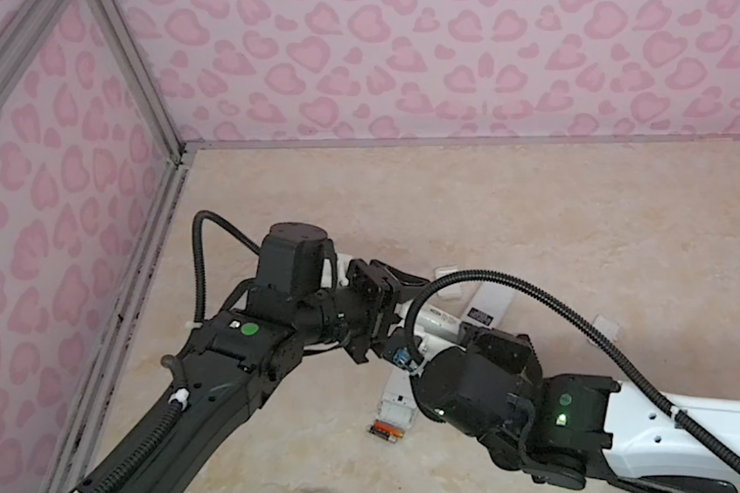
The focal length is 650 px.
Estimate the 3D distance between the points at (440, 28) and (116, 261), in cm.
65.9
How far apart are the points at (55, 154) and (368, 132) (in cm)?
51.7
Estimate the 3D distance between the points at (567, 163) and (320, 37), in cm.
49.2
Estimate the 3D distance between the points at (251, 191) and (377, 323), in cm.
56.1
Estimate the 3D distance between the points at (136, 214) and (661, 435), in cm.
97.9
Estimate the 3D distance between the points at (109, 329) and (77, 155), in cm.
27.9
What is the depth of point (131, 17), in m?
1.04
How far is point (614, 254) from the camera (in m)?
1.07
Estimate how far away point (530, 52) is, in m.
1.12
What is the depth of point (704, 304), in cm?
101.3
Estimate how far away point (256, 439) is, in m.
0.88
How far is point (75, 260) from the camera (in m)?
0.97
